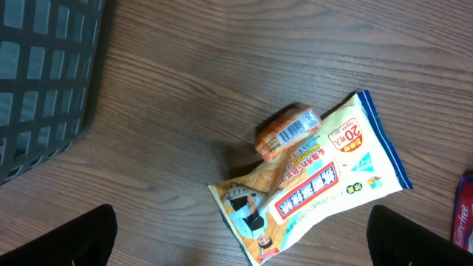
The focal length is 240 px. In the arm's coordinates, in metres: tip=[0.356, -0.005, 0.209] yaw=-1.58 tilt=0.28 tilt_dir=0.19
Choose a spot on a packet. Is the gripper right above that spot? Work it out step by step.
Packet: pixel (330, 168)
Going straight down, the gripper lands at: (246, 130)
Offset right in the picture ≈ 0.099 m
Offset up in the picture ≈ -0.038 m
Picture right, in the arm's axes = (cos(yaw), sin(yaw)) = (cos(-1.58), sin(-1.58)) = (-0.009, -1.000)
Picture up, in the arm's axes = (-sin(yaw), cos(yaw)) = (1.000, -0.009)
Move = offset right × picture right + offset up × picture up = 0.099 × (-0.009, -1.000) + (-0.038) × (1.000, -0.009) = (-0.039, -0.099) m
Target = tip + move = (0.356, -0.005) + (-0.039, -0.099) = (0.317, -0.104) m
Distance to move = √((-0.039)² + (-0.099)²) = 0.106 m
Lined up (within 0.02 m)? 0.106 ≥ 0.02, so no
